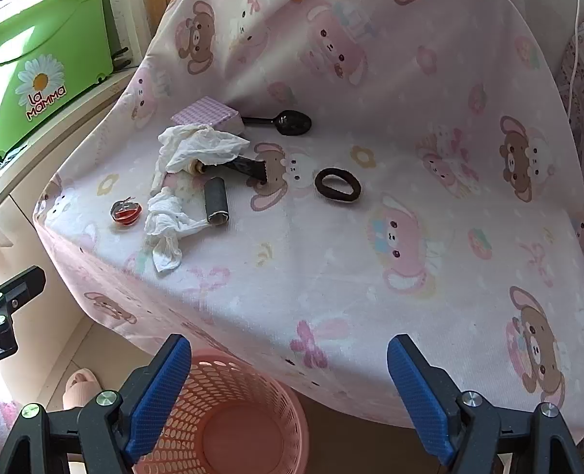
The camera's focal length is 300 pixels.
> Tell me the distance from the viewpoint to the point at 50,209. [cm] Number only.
25.6
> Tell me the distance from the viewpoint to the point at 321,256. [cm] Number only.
20.0
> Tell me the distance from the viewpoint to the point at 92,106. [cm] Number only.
45.5
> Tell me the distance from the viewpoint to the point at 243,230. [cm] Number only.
21.9
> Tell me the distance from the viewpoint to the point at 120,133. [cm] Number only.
29.7
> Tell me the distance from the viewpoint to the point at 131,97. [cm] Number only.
28.8
